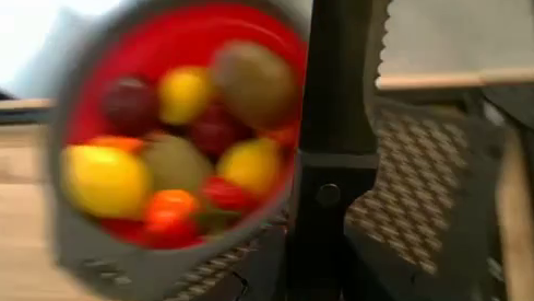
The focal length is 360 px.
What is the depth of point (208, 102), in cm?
26.1
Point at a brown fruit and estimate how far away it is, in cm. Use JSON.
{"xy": [252, 78], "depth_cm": 22.9}
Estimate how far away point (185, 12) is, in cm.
26.7
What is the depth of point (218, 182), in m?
0.23
